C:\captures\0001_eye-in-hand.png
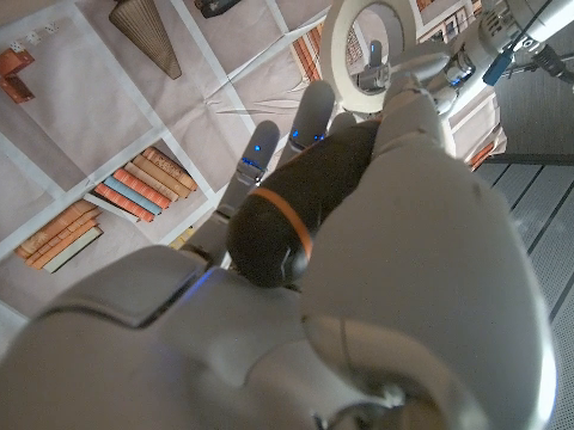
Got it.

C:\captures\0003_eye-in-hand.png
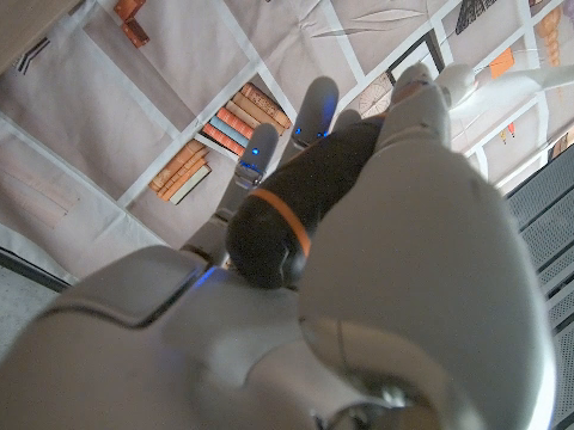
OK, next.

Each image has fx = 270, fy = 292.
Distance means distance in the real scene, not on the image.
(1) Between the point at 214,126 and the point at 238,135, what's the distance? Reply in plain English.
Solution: The distance separating the point at 214,126 and the point at 238,135 is roughly 1.8 inches.
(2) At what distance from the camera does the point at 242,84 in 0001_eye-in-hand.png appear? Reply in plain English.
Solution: The depth of the point at 242,84 in 0001_eye-in-hand.png is 22.0 inches.
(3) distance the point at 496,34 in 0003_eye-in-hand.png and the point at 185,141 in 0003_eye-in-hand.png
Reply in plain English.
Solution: Going straight from the point at 496,34 in 0003_eye-in-hand.png to the point at 185,141 in 0003_eye-in-hand.png covers 26.4 inches.
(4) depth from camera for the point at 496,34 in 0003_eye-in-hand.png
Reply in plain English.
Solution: The point at 496,34 in 0003_eye-in-hand.png sits 21.6 inches from the camera.
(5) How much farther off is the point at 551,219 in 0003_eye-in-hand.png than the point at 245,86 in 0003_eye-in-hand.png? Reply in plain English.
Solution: Relative to the point at 245,86 in 0003_eye-in-hand.png, the point at 551,219 in 0003_eye-in-hand.png is further back by 32.6 inches.
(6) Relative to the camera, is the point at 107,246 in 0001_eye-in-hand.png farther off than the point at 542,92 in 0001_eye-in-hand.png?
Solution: no
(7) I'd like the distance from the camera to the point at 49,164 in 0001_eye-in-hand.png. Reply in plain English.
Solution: The point at 49,164 in 0001_eye-in-hand.png is at a depth of 17.8 inches.
